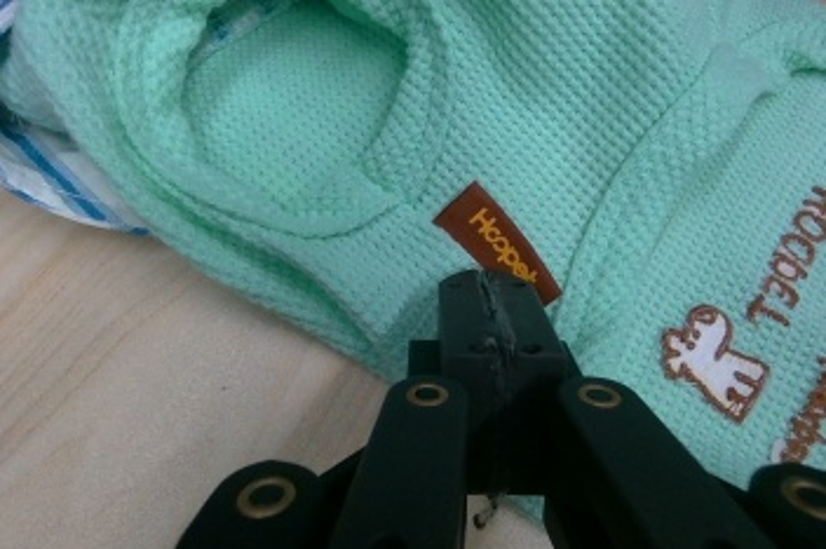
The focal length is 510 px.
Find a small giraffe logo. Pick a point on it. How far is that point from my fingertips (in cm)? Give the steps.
Where the fingertips would meet: pixel (480, 315), depth ≈ 11.4 cm
Small giraffe logo: pixel (700, 360), depth ≈ 11.7 cm
Ahead = object depth − fingertip depth = 11.7 − 11.4 = 0.3 cm
Right of the fingertips ≈ 5.1 cm
Down from the fingertips ≈ 1.1 cm
Total distance = √(ahead² + right² + down²) = √(0.3² + 5.1² + 1.1²) = 5.2 cm
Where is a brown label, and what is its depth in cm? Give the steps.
Pixel: (475, 221)
Edges: (454, 200), (553, 300)
Size in pixels = √((553 − 454)² + (300 − 200)²) = 141 px
Real size ≈ 3.2 cm
Distance = focal length × real size ÷ size in pixels = 510 × 3.2 ÷ 141 = 11.6 cm
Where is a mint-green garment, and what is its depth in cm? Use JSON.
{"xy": [693, 134], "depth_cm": 12.1}
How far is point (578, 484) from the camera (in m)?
0.064
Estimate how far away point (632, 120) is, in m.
0.122
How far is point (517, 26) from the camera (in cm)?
12.0
